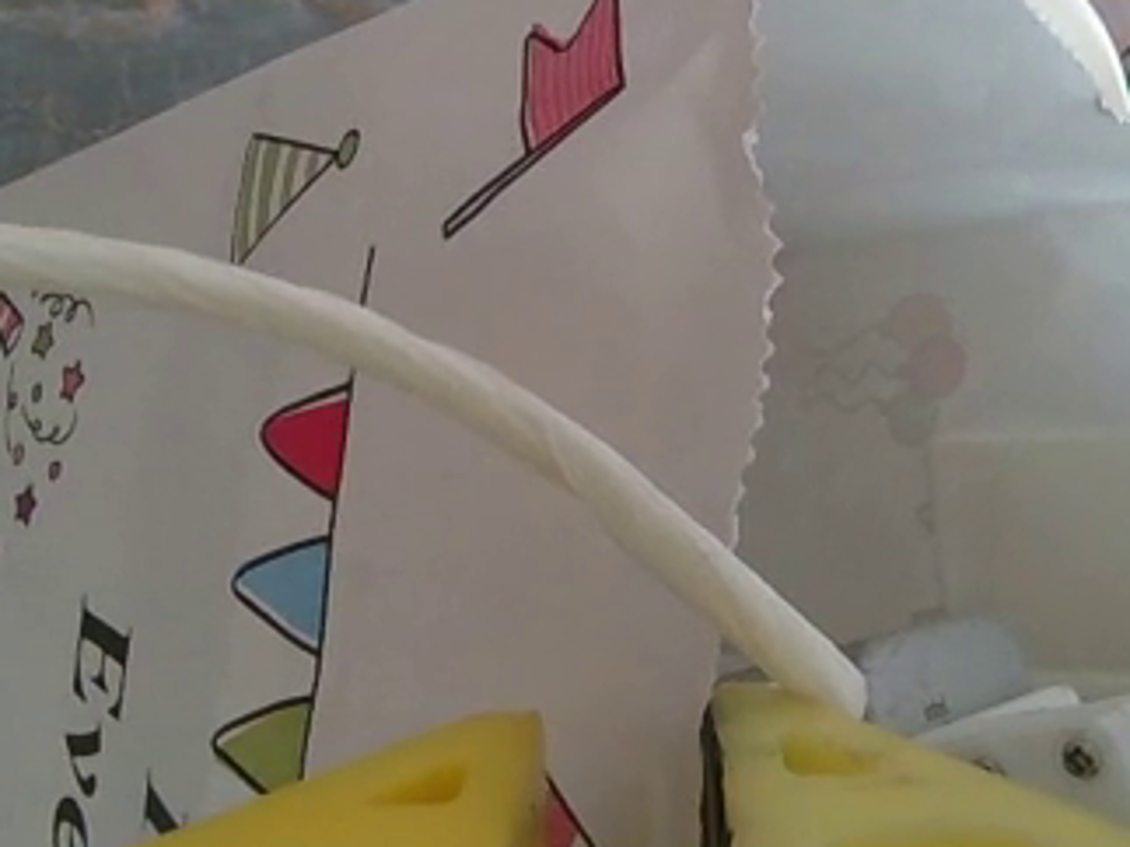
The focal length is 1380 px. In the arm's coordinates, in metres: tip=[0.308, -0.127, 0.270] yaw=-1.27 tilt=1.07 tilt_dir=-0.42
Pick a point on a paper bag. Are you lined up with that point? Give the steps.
Paper bag: at (71, 572)
Spot straight below the gripper: (320, 738)
Error right in the picture ≈ 0.004 m
Error up in the picture ≈ 0.016 m
Picture right, in the arm's axes = (cos(yaw), sin(yaw)) = (cos(-1.27), sin(-1.27)) = (0.296, -0.955)
Picture up, in the arm's axes = (-sin(yaw), cos(yaw)) = (0.955, 0.296)
Move = error right × picture right + error up × picture up = 0.004 × (0.296, -0.955) + 0.016 × (0.955, 0.296) = (0.016, 0.001) m
New position = tip + move = (0.308, -0.127) + (0.016, 0.001) = (0.324, -0.126) m
Length of the move = √(0.016² + 0.001²) = 0.016 m
Lined up (within 0.02 m)? 0.016 < 0.02, so yes
